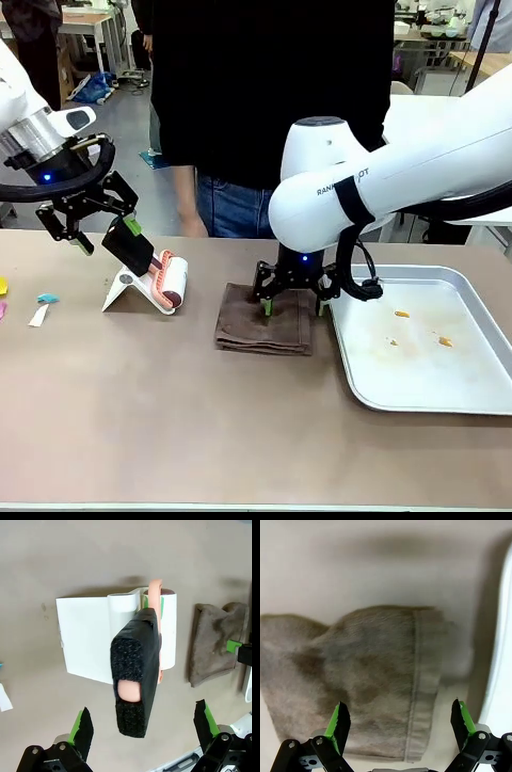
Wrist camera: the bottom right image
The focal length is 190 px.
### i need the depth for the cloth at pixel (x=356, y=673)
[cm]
The camera is 14.4 cm from the cloth at pixel (x=356, y=673).

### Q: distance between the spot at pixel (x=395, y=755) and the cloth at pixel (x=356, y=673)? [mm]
About 105 mm apart.

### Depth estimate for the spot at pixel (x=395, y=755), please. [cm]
I'd say 17.8 cm.

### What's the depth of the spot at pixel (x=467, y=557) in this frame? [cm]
The spot at pixel (x=467, y=557) sits about 12.0 cm away.

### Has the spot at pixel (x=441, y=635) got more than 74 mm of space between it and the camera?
Yes

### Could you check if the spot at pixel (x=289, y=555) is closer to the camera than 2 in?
No

